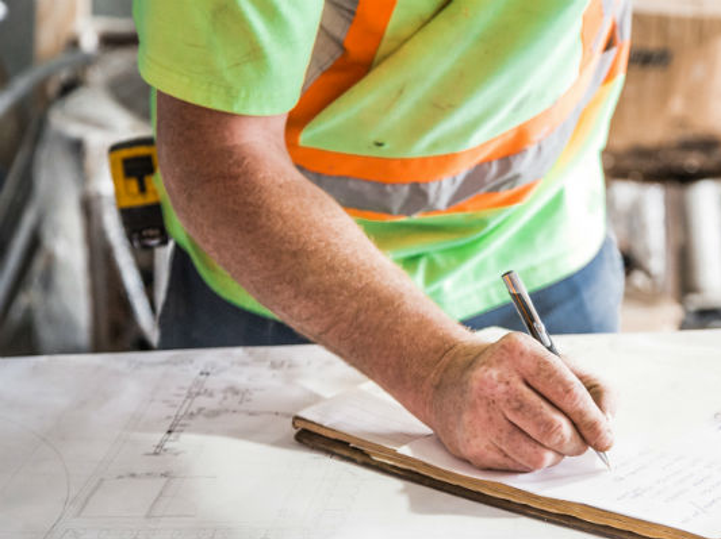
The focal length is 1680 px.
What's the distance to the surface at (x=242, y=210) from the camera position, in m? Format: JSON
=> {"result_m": 1.028}
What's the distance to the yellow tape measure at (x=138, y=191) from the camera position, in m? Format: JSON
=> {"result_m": 1.250}
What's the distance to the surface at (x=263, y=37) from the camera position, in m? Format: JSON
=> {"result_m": 1.004}
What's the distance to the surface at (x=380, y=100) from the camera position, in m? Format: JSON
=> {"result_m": 1.102}
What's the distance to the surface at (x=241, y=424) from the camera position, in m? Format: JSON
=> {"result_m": 1.068}
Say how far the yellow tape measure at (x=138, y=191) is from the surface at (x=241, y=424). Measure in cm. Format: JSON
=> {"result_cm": 26.5}
